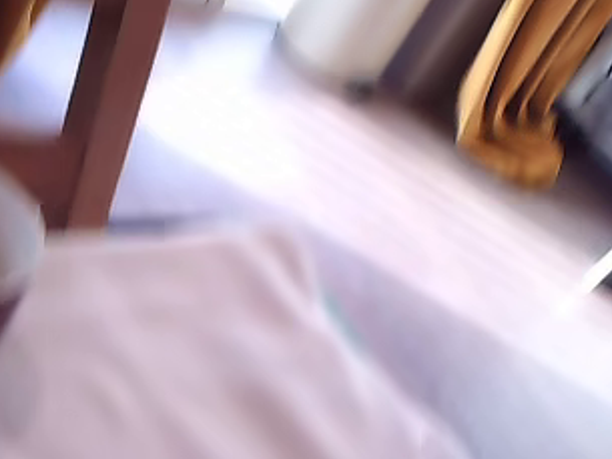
The counter at pixel (195, 359) lies at roughly 441 mm from the camera.
The spot at pixel (239, 433) lies at roughly 414 mm from the camera.
The spot at pixel (13, 255) lies at roughly 348 mm from the camera.
The spot at pixel (155, 311) lies at roughly 457 mm from the camera.
The spot at pixel (137, 283) lies at roughly 467 mm from the camera.
The spot at pixel (81, 173) lies at roughly 513 mm from the camera.
From the spot at pixel (239, 433) to the counter at pixel (195, 359) it is 48 mm.
